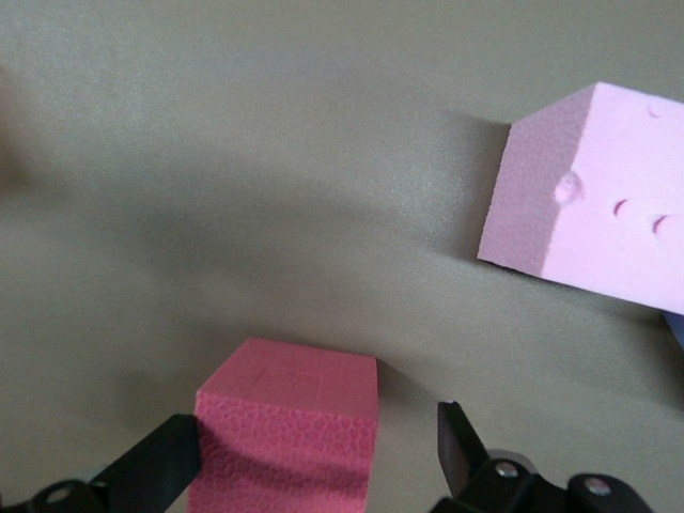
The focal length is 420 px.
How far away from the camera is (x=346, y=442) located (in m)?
0.129

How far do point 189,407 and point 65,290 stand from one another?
0.079 metres

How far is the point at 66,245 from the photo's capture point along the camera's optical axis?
0.615 feet

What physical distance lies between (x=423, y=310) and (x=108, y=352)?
0.485ft

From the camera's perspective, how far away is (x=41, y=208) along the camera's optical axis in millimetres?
186

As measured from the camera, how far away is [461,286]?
0.184 metres

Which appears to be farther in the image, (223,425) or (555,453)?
(555,453)

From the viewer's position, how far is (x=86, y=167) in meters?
0.184

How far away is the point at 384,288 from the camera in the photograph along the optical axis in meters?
0.185

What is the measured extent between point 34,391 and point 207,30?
0.608ft

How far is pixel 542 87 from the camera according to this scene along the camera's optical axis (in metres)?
0.175

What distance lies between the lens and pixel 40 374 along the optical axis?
194 millimetres

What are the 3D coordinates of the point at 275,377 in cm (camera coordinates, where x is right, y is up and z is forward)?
(-2.5, -4.4, 15.1)

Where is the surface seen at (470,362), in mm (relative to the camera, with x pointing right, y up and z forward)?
(58, -48, 188)

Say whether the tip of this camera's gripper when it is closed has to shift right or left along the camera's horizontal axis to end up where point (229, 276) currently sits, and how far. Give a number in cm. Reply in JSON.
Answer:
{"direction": "left", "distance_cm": 4.1}

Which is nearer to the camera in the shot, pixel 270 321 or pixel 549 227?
pixel 549 227

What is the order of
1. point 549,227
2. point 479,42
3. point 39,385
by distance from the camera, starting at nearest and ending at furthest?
point 549,227 < point 479,42 < point 39,385

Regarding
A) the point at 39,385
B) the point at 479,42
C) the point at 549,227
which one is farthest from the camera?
the point at 39,385

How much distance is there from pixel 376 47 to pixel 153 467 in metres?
0.174

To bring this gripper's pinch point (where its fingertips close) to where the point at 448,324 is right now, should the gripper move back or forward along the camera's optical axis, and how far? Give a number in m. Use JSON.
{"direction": "forward", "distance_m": 0.023}

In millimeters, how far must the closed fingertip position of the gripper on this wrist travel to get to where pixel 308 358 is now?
21

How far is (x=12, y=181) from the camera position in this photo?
0.185 meters

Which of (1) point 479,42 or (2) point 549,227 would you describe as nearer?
(2) point 549,227

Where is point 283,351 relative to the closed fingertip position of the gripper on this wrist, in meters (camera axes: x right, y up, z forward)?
(-0.015, 0.020, 0.015)

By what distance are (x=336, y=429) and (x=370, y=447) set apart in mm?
12

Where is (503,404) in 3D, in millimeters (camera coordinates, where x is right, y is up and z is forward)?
(73, -67, 189)

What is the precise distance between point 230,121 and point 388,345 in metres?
0.122
